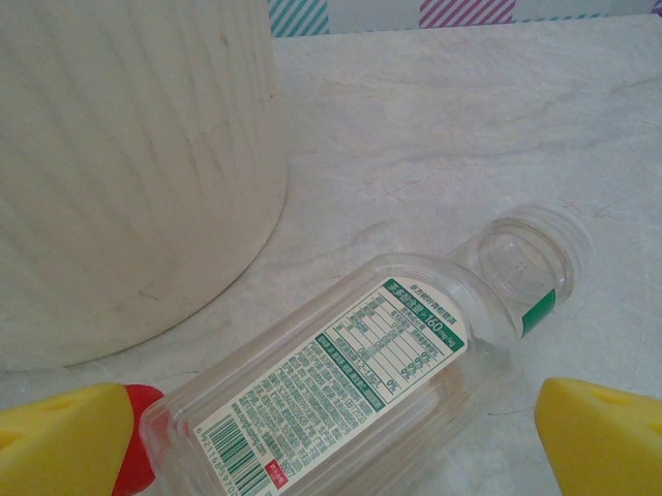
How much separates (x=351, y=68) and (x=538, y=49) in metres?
0.155

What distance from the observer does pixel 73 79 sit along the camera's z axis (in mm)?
107

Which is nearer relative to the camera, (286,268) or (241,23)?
(241,23)

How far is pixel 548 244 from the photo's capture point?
0.493 ft

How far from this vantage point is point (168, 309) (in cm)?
18.1

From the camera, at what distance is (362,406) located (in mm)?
102

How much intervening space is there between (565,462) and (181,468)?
91mm

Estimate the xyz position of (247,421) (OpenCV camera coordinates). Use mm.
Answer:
(-20, 44, 103)

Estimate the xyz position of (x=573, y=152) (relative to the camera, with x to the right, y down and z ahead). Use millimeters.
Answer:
(151, -59, 246)

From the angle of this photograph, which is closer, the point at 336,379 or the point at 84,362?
the point at 336,379

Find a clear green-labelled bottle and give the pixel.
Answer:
(352,383)

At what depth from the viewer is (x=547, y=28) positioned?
0.353m

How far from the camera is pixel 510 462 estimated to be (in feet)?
0.469

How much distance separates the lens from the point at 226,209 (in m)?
0.182

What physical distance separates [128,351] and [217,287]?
0.048 meters

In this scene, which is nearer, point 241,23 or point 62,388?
point 241,23

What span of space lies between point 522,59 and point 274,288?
0.279 metres

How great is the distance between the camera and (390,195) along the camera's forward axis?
0.770 feet
